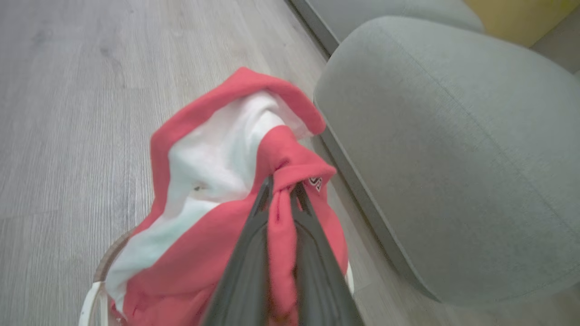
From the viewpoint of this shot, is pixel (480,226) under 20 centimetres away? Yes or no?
No
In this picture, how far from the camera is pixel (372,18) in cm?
Close to 69.2 centimetres.
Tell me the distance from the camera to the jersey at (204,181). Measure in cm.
Roughly 11.2 centimetres from the viewpoint.
